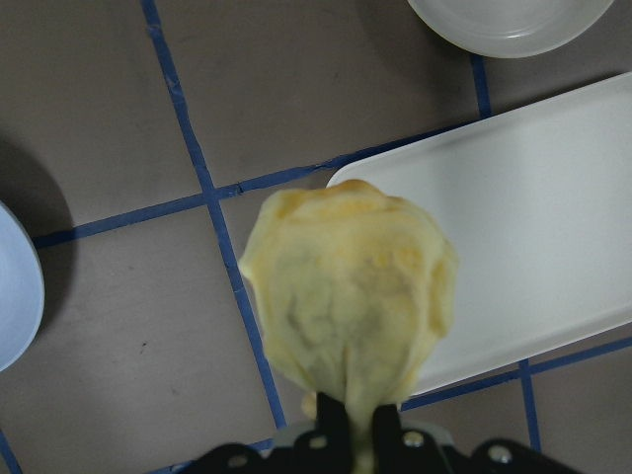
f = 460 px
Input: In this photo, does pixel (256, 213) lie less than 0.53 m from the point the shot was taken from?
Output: Yes
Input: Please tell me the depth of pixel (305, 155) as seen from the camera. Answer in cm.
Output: 37.5 cm
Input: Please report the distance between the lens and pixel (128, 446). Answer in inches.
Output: 16.7 in
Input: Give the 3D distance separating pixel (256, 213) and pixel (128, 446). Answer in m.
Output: 0.250 m
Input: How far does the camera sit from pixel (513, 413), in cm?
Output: 44.8 cm
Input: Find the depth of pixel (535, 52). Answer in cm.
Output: 34.9 cm
